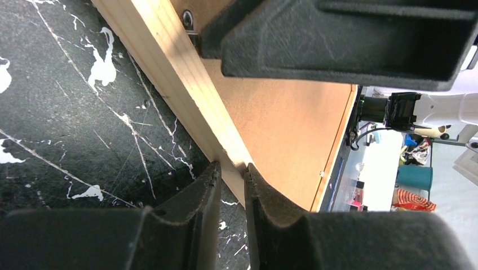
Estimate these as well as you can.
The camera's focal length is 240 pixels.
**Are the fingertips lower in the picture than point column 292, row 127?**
yes

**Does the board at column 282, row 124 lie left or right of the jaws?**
right

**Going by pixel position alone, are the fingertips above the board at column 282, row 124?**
no

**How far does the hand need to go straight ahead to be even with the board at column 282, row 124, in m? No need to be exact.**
approximately 0.06 metres

